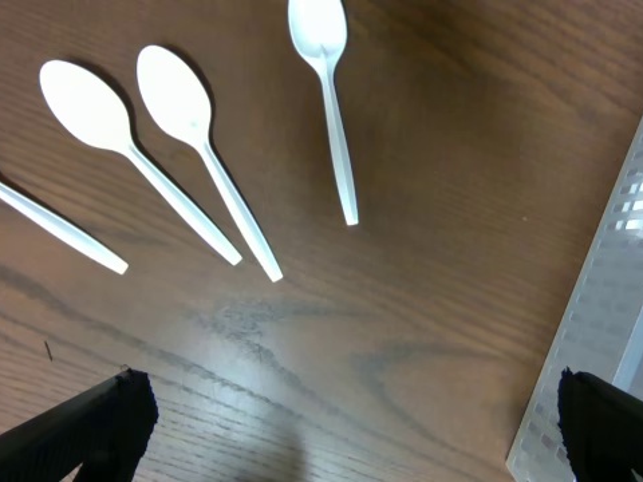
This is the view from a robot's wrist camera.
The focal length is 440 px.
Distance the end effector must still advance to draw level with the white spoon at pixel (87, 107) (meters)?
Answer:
0.213 m
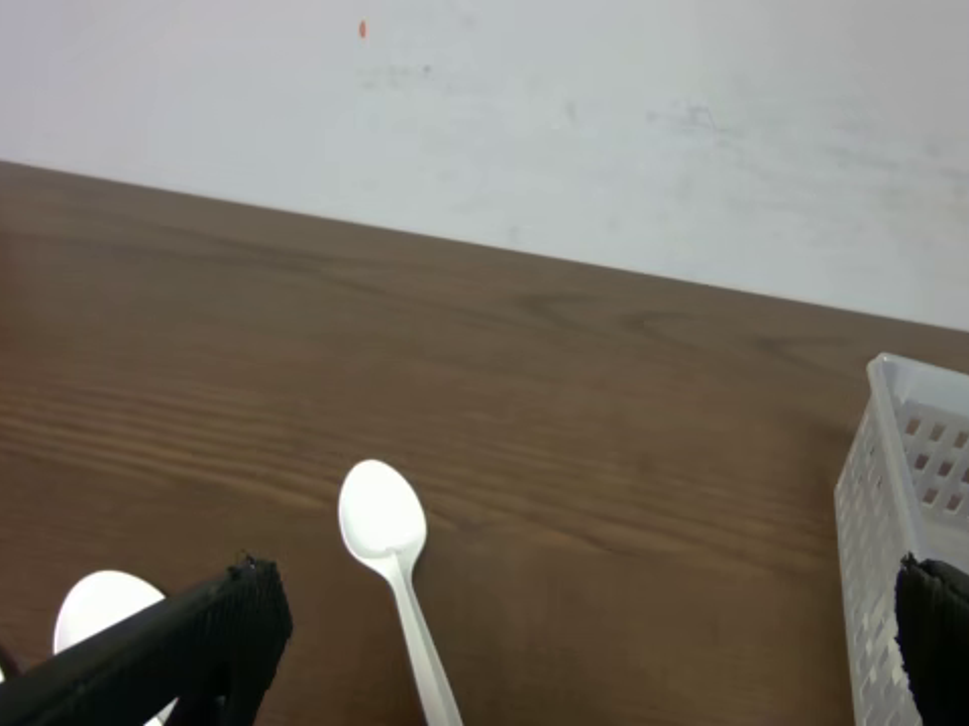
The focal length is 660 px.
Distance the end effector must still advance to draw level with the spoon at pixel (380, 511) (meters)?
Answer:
0.175 m
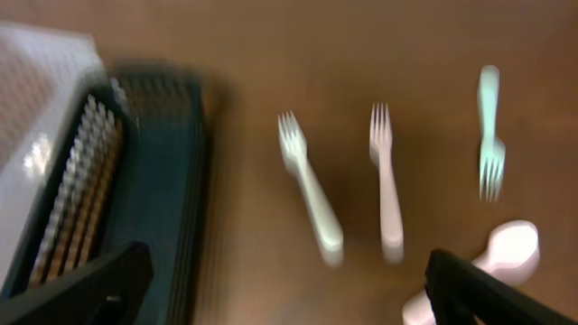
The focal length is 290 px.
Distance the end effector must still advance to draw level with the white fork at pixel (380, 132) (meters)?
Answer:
0.268 m
